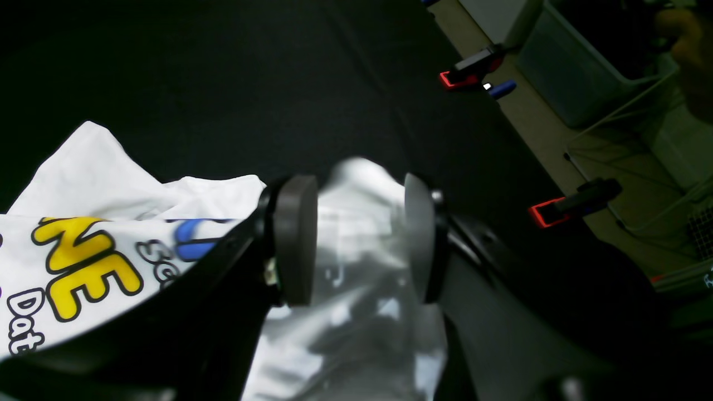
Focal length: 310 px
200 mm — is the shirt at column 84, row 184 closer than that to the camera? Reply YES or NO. NO
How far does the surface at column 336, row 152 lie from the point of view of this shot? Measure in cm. ~36.7 cm
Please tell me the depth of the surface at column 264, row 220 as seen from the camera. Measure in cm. ~8.2 cm
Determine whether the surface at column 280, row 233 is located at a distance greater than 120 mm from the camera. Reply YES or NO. NO
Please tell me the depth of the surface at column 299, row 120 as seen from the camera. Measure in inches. ~15.0 in
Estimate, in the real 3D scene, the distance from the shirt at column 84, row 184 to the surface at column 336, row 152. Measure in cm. ~25.5 cm
